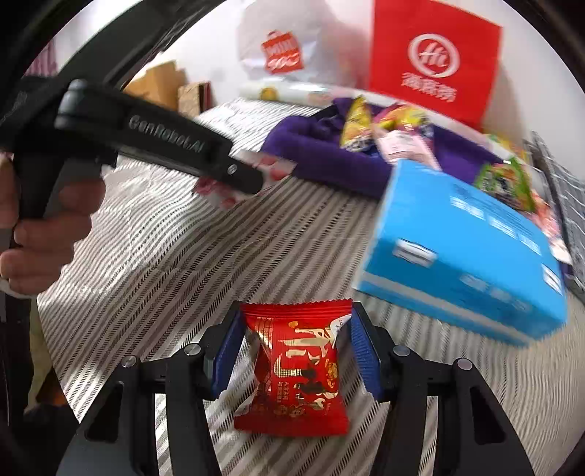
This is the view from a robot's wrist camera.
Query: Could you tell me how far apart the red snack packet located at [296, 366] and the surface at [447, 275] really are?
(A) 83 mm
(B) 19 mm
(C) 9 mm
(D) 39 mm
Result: (A)
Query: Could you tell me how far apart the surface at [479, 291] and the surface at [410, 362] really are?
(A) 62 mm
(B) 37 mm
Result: (A)
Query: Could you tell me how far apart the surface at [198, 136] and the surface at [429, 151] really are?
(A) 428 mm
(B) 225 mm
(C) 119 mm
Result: (B)
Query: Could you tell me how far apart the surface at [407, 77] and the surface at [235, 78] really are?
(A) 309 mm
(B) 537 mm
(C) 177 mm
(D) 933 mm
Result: (B)
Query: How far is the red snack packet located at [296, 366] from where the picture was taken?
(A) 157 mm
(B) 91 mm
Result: (B)
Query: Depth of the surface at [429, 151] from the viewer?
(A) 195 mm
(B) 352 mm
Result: (A)
